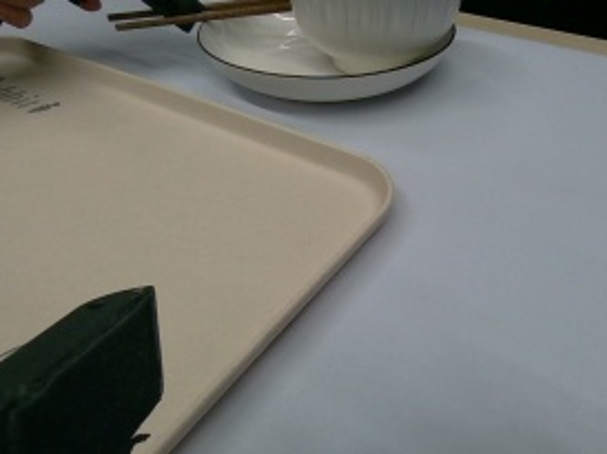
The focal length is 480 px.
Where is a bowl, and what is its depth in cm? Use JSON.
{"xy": [373, 34], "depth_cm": 28.9}
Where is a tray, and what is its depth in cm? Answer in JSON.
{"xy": [76, 184], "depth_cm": 25.7}
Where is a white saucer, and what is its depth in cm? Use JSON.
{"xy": [258, 49], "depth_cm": 35.8}
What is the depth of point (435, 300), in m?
0.202
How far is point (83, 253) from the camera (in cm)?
22.0
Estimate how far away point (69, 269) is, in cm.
21.4
